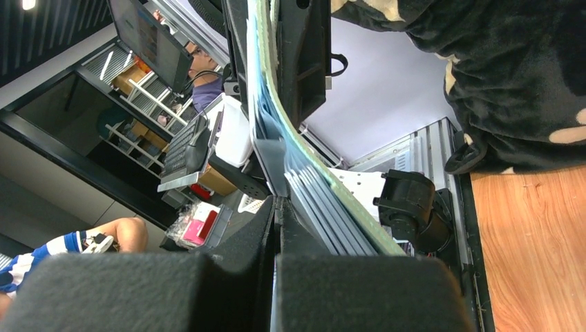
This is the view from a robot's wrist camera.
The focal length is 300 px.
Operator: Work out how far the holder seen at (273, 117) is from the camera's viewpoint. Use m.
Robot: 0.136 m
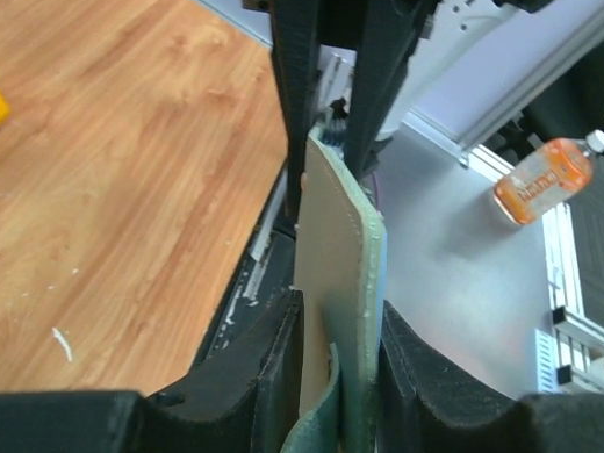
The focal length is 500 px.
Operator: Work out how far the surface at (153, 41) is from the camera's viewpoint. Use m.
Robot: 0.696 m
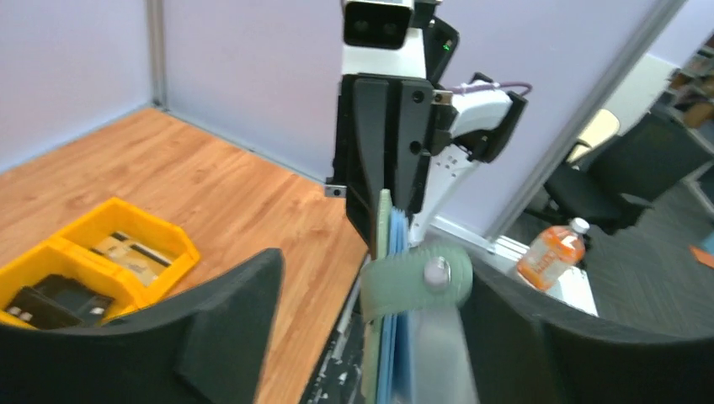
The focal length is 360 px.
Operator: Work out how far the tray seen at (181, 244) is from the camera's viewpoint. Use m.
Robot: 0.636 m
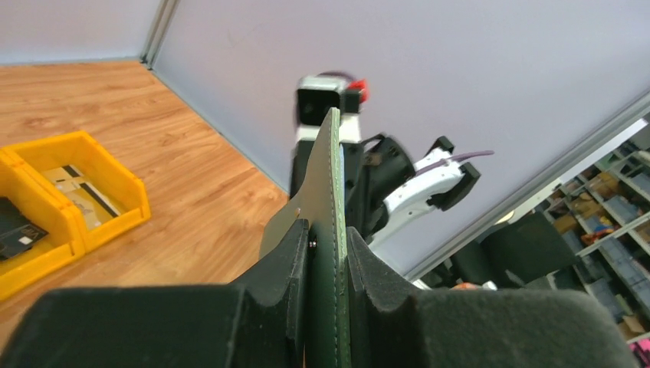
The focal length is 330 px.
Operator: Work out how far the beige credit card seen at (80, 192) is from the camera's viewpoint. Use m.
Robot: 0.551 m
